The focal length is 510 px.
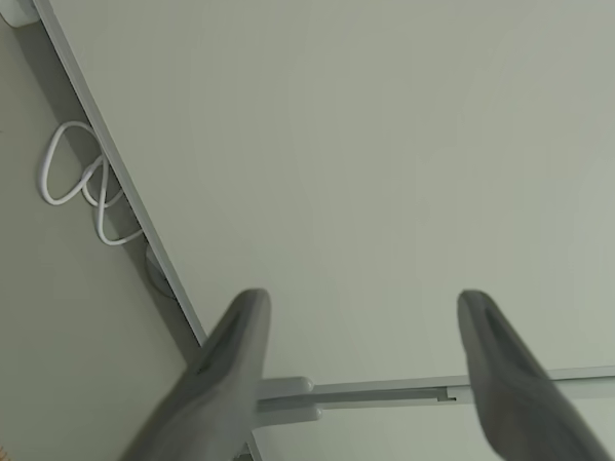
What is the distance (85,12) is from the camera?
67.3 cm

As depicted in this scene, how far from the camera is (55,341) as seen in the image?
0.709m

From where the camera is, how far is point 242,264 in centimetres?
82.7

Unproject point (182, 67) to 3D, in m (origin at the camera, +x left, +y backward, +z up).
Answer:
(0.156, -0.684, 0.207)

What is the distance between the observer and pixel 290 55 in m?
0.648

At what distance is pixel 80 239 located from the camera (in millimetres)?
783

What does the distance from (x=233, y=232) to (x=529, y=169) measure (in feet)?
1.463

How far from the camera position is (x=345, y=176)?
714mm

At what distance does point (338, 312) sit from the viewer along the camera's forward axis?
84.3 cm

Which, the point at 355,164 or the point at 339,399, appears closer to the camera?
the point at 355,164

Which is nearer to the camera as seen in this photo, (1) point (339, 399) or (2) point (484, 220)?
(2) point (484, 220)

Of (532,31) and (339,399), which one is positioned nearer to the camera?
(532,31)

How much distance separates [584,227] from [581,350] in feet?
0.810

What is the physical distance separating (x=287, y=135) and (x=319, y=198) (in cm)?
10.2

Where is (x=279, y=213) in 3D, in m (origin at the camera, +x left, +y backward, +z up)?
(0.038, -0.765, 0.025)

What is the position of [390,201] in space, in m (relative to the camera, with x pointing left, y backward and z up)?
(-0.122, -0.720, 0.041)

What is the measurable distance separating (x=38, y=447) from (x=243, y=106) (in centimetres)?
50.6

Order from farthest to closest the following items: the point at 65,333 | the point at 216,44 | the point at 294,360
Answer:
the point at 294,360 > the point at 65,333 > the point at 216,44

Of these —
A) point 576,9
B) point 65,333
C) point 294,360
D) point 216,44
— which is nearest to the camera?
point 576,9

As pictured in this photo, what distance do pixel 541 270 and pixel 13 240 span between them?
28.54 inches

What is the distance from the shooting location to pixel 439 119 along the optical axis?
2.124 ft

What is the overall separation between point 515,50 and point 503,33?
26 mm

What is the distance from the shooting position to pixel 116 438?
0.780 meters
